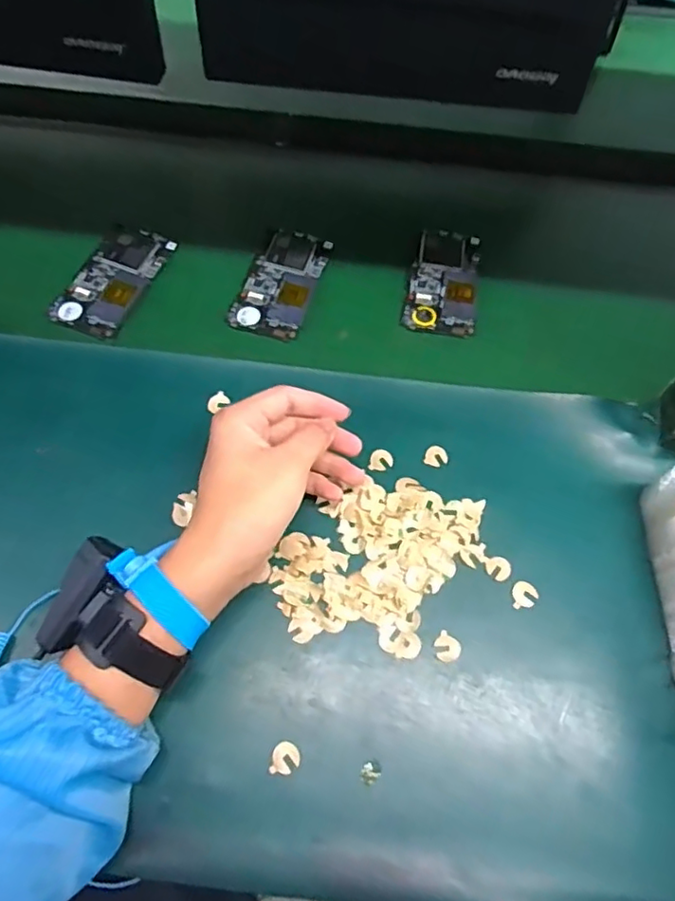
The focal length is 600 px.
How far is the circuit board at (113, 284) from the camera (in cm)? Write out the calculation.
Endpoints: (146, 230), (76, 330)
Physical size: about 11.1 cm
Size in pixels = sqrt((146 - 76)^2 + (330 - 230)^2) = 122 px
Distance = focal length * physical size / size in pixels = 600 * 11.1 / 122 = 54.6 cm
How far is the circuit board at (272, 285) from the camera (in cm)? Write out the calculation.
Endpoints: (300, 232), (258, 333)
Physical size: about 10.1 cm
Size in pixels = sqrt((300 - 258)^2 + (333 - 232)^2) = 109 px
Distance = focal length * physical size / size in pixels = 600 * 10.1 / 109 = 55.6 cm
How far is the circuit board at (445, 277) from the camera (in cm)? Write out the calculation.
Endpoints: (440, 230), (440, 333)
Physical size: about 9.7 cm
Size in pixels = 333 - 230 = 103 px
Distance = focal length * physical size / size in pixels = 600 * 9.7 / 103 = 56.5 cm
